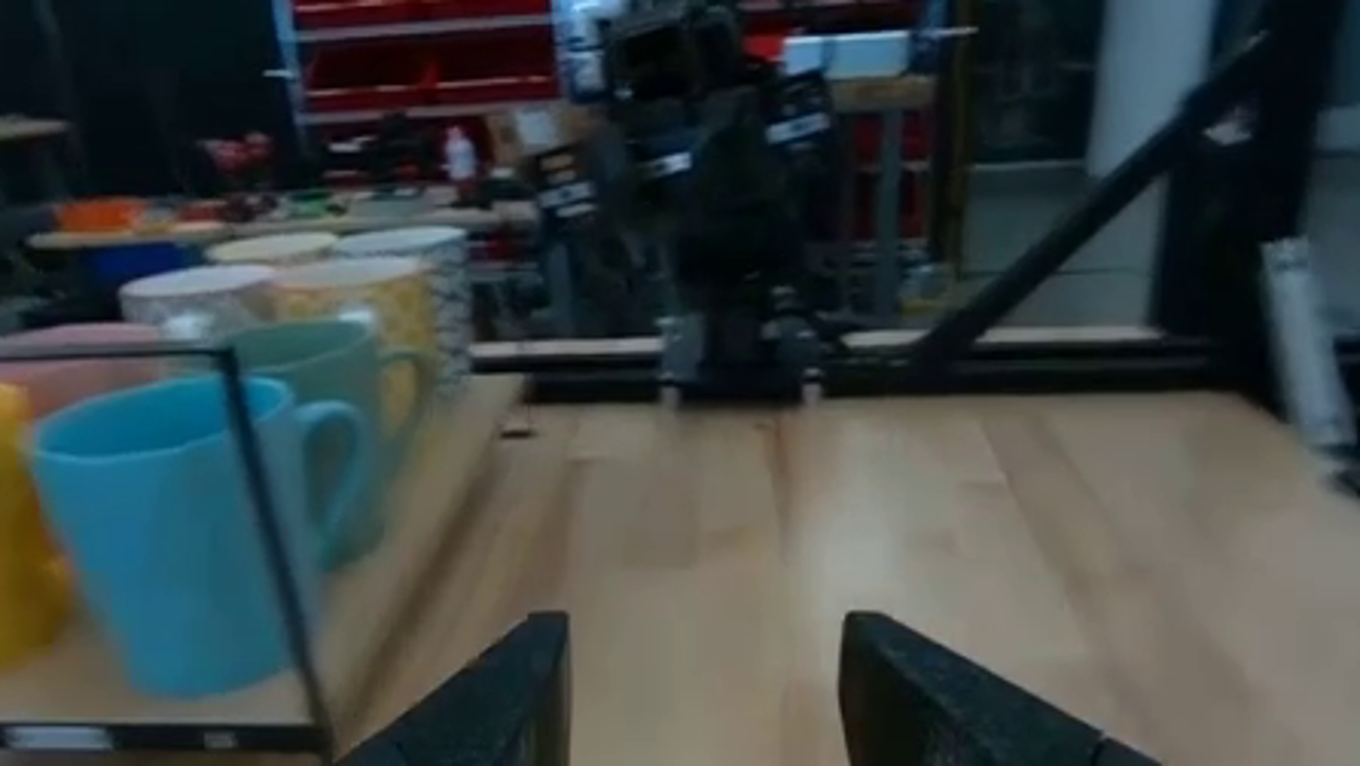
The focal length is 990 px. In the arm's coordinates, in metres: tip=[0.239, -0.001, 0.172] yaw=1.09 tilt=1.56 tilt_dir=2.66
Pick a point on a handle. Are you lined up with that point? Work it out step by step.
Handle: pixel (315, 413)
Spot straight below the gripper: below the picture
Error right in the picture ~ -0.137 m
Error up in the picture ~ 0.277 m
Picture right, in the arm's axes = (cos(yaw), sin(yaw)) = (cos(1.09), sin(1.09)) = (0.462, 0.887)
Picture up, in the arm's axes = (-sin(yaw), cos(yaw)) = (-0.887, 0.462)
Move = error right * picture right + error up * picture up = -0.137 * (0.462, 0.887) + 0.277 * (-0.887, 0.462) = (-0.309, 0.006) m
Goal = tip + move = (0.239, -0.001) + (-0.309, 0.006) = (-0.070, 0.005) m
Length of the move = sqrt((-0.309)**2 + 0.006**2) = 0.309 m
Lined up (within 0.02 m)? 0.309 >= 0.02, so no
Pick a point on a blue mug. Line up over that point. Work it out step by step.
Blue mug: pixel (114, 428)
Spot straight below the gripper: below the picture
Error right in the picture ~ -0.209 m
Error up in the picture ~ 0.262 m
Picture right, in the arm's axes = (cos(yaw), sin(yaw)) = (cos(1.09), sin(1.09)) = (0.462, 0.887)
Picture up, in the arm's axes = (-sin(yaw), cos(yaw)) = (-0.887, 0.462)
Move = error right * picture right + error up * picture up = -0.209 * (0.462, 0.887) + 0.262 * (-0.887, 0.462) = (-0.329, -0.064) m
Goal = tip + move = (0.239, -0.001) + (-0.329, -0.064) = (-0.090, -0.065) m
Length of the move = sqrt((-0.329)**2 + (-0.064)**2) = 0.335 m
Lined up before moving (within 0.02 m)? 0.335 >= 0.02, so no
